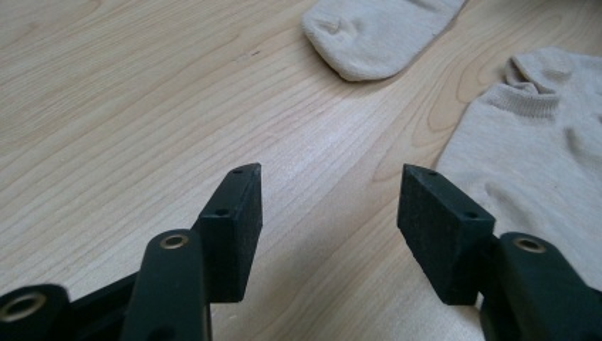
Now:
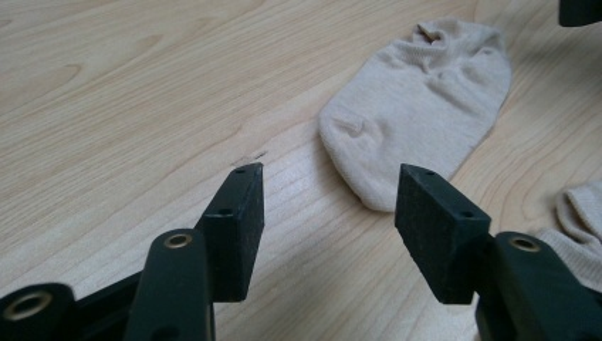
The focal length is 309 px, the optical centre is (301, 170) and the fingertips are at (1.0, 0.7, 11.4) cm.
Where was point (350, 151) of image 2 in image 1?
[330, 43]
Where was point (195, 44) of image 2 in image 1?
out of view
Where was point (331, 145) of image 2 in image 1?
[315, 41]
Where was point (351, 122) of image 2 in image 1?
[329, 21]
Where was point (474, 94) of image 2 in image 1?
out of view
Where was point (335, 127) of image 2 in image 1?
[317, 26]
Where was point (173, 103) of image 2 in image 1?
[181, 21]
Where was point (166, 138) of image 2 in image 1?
[178, 46]
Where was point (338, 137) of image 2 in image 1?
[320, 33]
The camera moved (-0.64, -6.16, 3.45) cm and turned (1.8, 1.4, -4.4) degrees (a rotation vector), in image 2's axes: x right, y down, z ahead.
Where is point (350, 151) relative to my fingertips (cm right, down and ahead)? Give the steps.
In image 1: (330, 43)
Lens distortion: small
With the camera's turn undone = (330, 43) rotated by (-1.8, -1.4, 4.4) degrees = (331, 57)
Parallax in y = 57 − 151 = -94 px
Pixels from centre = 57 − 170 = -113 px
Depth = (focal length × move down − pixels from centre × move ahead) / parallax = (309 × (-6.16) − (-113) × 3.45) / (-94) = (-1903.44 − (-389.85)) / (-94) = -1513.59 / (-94) = 16.1 cm
Right of the camera = (x − centre x) × depth / focal length = (350 − 301) × 16.1 / 309 = 2.6 cm
Down from the camera = (y − centre y) × depth / focal length = (151 − 170) × 16.1 / 309 = -1.0 cm
From the fingertips = (right, down, depth) − fingertips = (2.6, -1.0, 16.1) − (1.0, 0.7, 11.4) = (1.6, -1.7, 4.7) cm
Would closing now pinch that exact spot? no
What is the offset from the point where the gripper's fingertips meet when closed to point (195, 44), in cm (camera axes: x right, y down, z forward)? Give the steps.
In image 1: out of view, so can't triangulate
Estimated depth ≈ 19.9 cm
Right of the camera = (x − centre x) × depth / focal length = (195 − 301) × 19.9 / 309 = -6.8 cm
Down from the camera = (y − centre y) × depth / focal length = (44 − 170) × 19.9 / 309 = -8.1 cm
From the fingertips = (right, down, depth) − fingertips = (-6.8, -8.1, 19.9) − (1.0, 0.7, 11.4) = (-7.8, -8.8, 8.5) cm
Would closing now pinch that exact spot? no
